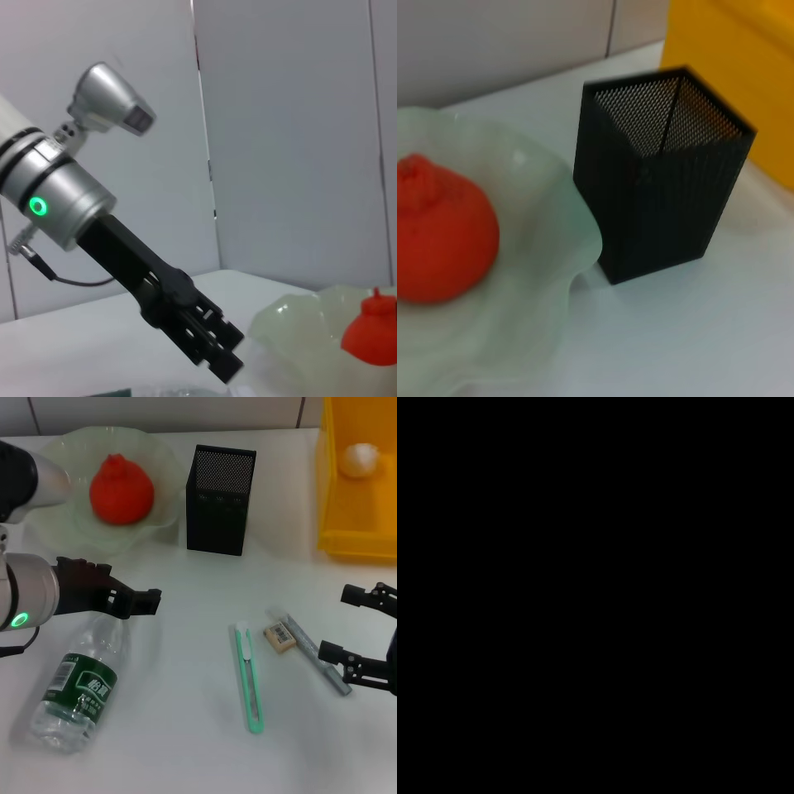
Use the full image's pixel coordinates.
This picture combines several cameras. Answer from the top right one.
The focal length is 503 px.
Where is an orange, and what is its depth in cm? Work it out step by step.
Pixel: (428, 232)
Edges: (397, 298), (459, 174)
Size in the image = √((459 − 397)² + (298 − 174)²) = 139 px
Physical size ≈ 7.8 cm
Distance = focal length × physical size / size in the image = 503 × 7.8 / 139 = 28.2 cm
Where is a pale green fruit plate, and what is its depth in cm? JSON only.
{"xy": [555, 272], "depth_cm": 28.4}
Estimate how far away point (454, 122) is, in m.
0.343
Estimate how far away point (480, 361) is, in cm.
27.4
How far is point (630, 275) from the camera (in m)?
0.326
